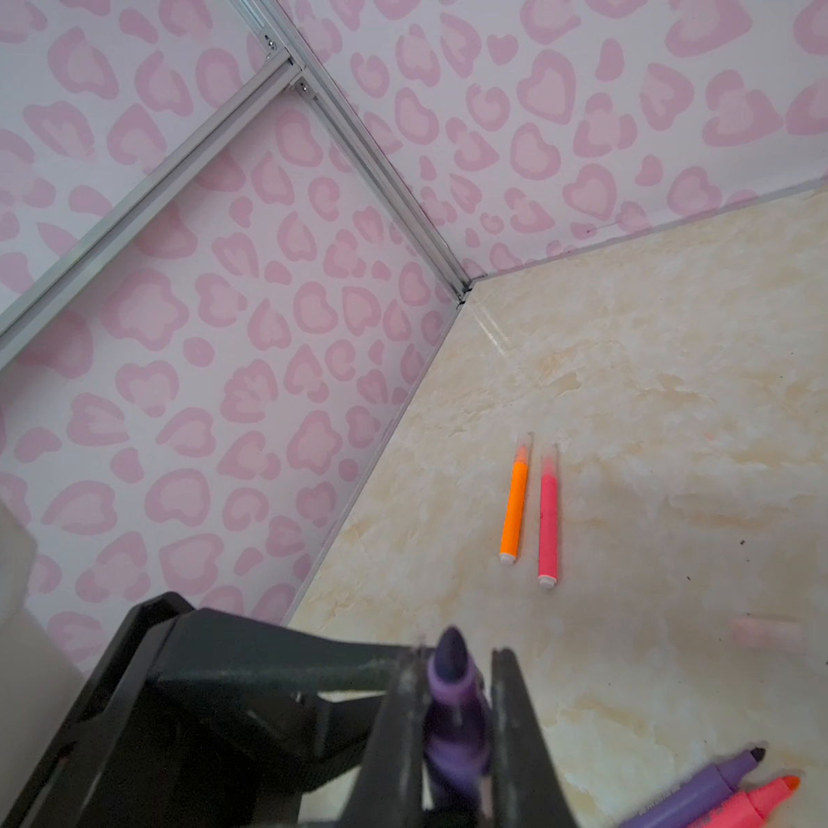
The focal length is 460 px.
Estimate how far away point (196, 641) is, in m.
0.121
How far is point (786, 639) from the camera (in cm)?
27.4
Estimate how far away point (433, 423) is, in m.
0.632
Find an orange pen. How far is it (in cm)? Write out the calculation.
Position in the image: (526, 438)
Opposite edges: (507, 563), (526, 432)
Span in the image = sqrt((526 - 507)**2 + (563 - 432)**2) = 132 px
Real span ~ 13.8 cm
Distance = focal length * real span / span in the image = 460 * 13.8 / 132 = 48.1 cm
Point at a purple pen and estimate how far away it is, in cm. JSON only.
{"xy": [711, 786], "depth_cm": 24.8}
